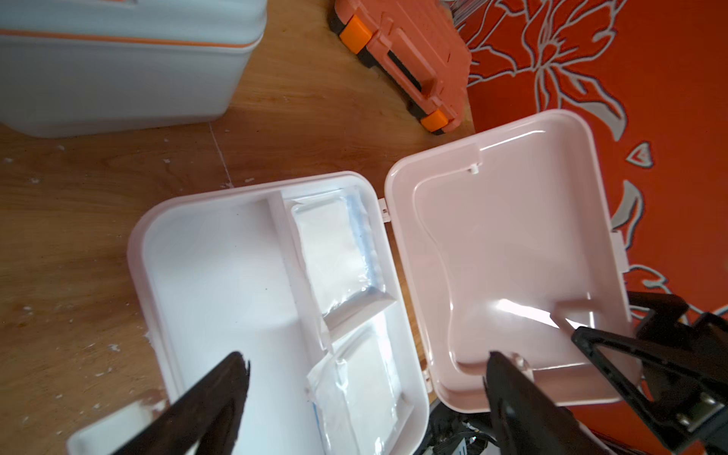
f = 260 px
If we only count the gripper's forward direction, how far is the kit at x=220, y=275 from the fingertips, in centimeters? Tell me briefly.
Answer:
6.2 cm from the fingertips.
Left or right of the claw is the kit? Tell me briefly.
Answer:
Left, no doubt.
